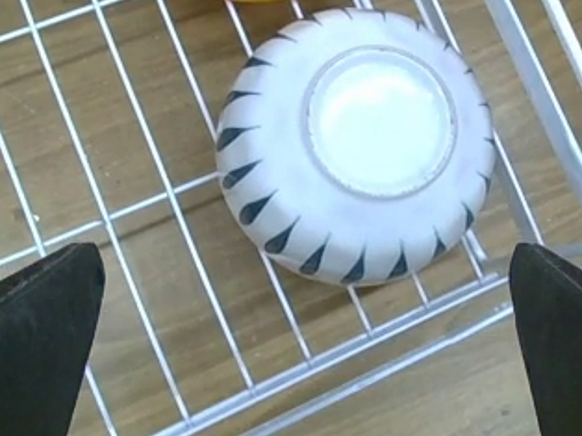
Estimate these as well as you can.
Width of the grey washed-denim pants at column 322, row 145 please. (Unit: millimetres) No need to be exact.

not in view

